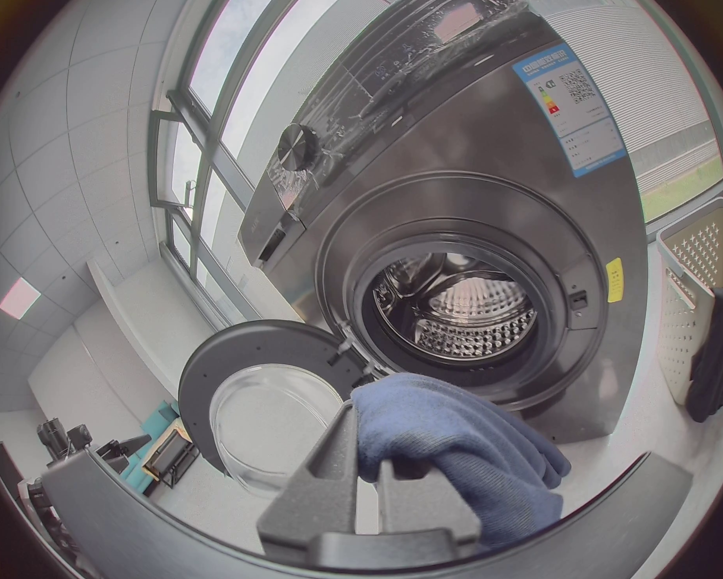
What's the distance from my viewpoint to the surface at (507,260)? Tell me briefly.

Maybe 0.19 m.

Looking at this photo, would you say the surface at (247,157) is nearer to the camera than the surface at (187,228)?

yes

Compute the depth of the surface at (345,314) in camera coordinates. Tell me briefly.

It's roughly 0.38 m from the lens.

